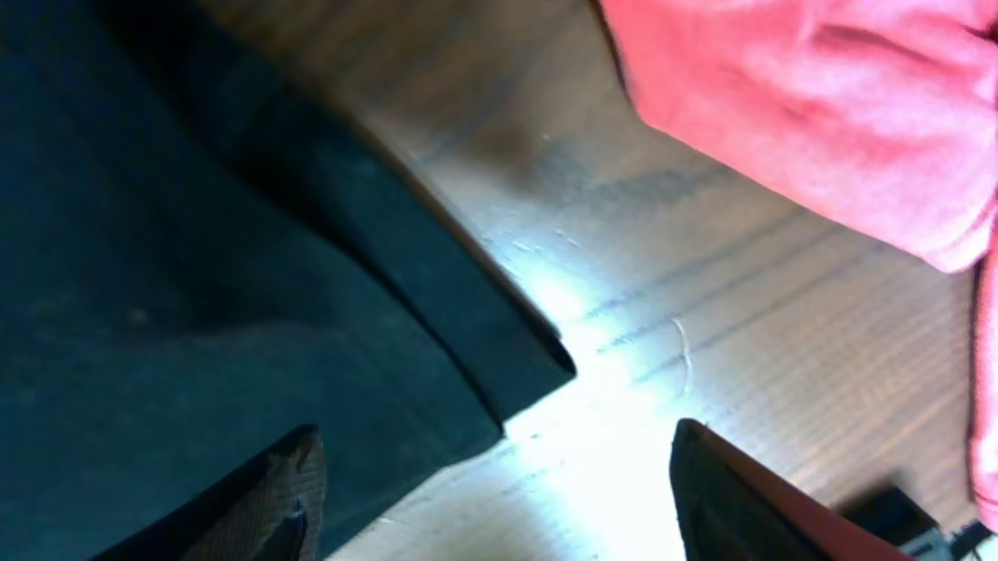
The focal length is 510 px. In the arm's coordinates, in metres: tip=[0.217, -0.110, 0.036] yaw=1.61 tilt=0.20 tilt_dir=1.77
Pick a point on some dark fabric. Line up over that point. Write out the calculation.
Dark fabric: at (206, 332)
Spot straight below the gripper: (460, 336)
Error right in the picture ≈ -0.064 m
Error up in the picture ≈ 0.007 m
Picture right, in the arm's axes = (cos(yaw), sin(yaw)) = (cos(1.61), sin(1.61)) = (-0.039, 0.999)
Picture up, in the arm's axes = (-sin(yaw), cos(yaw)) = (-0.999, -0.039)
Move = error right · picture right + error up · picture up = -0.064 · (-0.039, 0.999) + 0.007 · (-0.999, -0.039) = (-0.004, -0.064) m
Goal = tip + move = (0.217, -0.110) + (-0.004, -0.064) = (0.213, -0.174) m
Distance to move = √((-0.004)² + (-0.064)²) = 0.064 m
Lined up before moving (within 0.02 m)? 0.064 ≥ 0.02, so no
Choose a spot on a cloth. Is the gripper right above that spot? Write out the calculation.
Cloth: at (830, 92)
Spot straight below the gripper: (460, 336)
Error right in the picture ≈ 0.089 m
Error up in the picture ≈ 0.064 m
Picture right, in the arm's axes = (cos(yaw), sin(yaw)) = (cos(1.61), sin(1.61)) = (-0.039, 0.999)
Picture up, in the arm's axes = (-sin(yaw), cos(yaw)) = (-0.999, -0.039)
Move = error right · picture right + error up · picture up = 0.089 · (-0.039, 0.999) + 0.064 · (-0.999, -0.039) = (-0.067, 0.086) m
Goal = tip + move = (0.217, -0.110) + (-0.067, 0.086) = (0.150, -0.024) m
Distance to move = √((-0.067)² + 0.086²) = 0.109 m
Lined up (within 0.02 m)? 0.109 ≥ 0.02, so no
